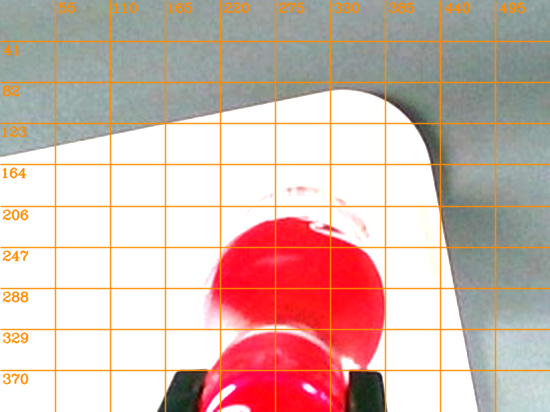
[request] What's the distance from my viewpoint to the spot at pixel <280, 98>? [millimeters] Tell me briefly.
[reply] About 315 mm.
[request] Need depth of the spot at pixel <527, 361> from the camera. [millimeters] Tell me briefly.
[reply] The camera is 311 mm from the spot at pixel <527, 361>.
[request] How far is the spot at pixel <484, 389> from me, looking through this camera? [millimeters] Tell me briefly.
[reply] I'd say 314 mm.
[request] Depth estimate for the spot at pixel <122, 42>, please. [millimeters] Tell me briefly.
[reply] About 322 mm from the camera.
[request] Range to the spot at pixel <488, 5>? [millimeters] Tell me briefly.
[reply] The spot at pixel <488, 5> sits about 301 mm away.
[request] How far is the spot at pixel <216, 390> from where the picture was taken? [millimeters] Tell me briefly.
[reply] 135 mm.
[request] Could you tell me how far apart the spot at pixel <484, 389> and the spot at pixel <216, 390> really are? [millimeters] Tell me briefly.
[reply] They're about 208 mm apart.
